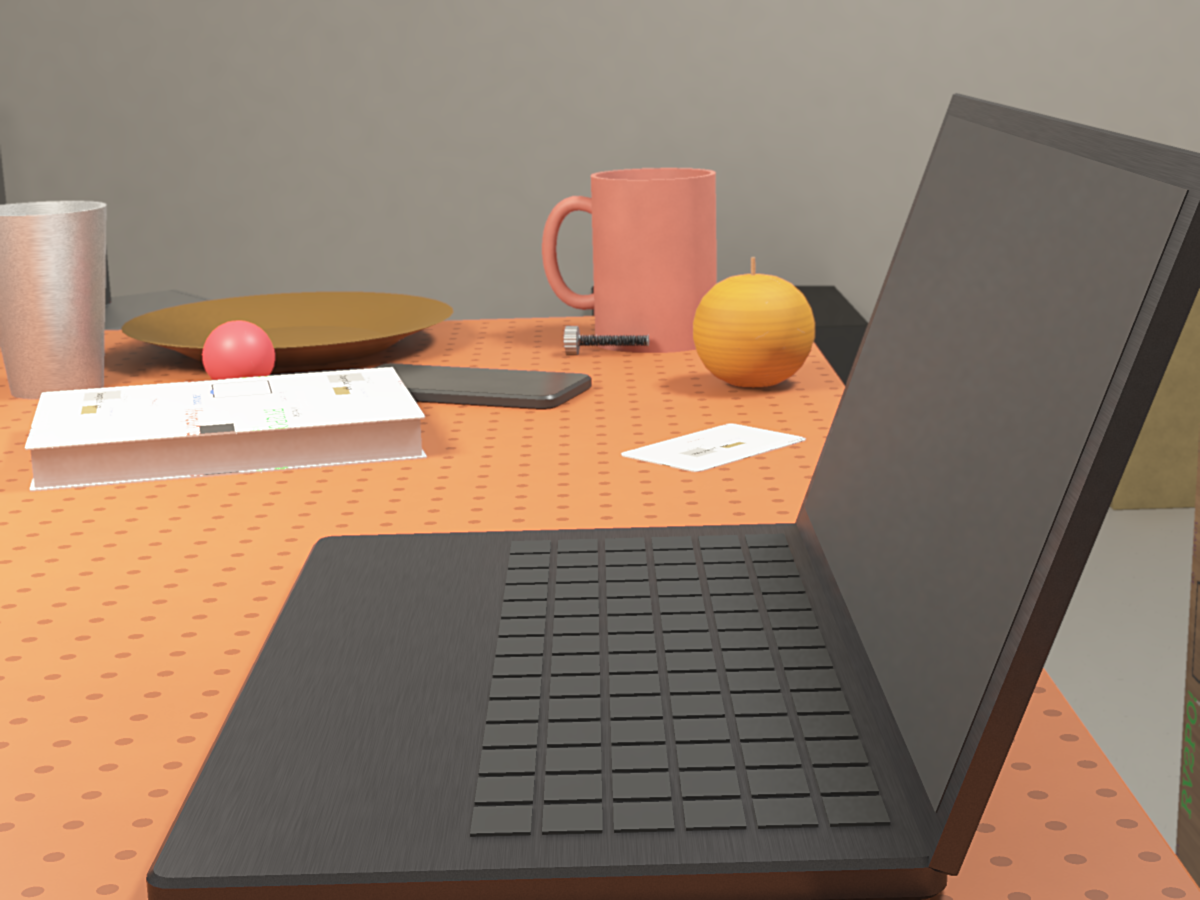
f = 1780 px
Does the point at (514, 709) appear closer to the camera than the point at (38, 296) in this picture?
Yes

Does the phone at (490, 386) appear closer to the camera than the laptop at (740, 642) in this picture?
No

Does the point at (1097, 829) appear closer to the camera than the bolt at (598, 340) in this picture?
Yes

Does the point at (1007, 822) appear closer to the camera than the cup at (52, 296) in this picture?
Yes

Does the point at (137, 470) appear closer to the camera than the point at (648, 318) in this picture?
Yes

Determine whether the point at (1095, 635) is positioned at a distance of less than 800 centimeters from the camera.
Yes

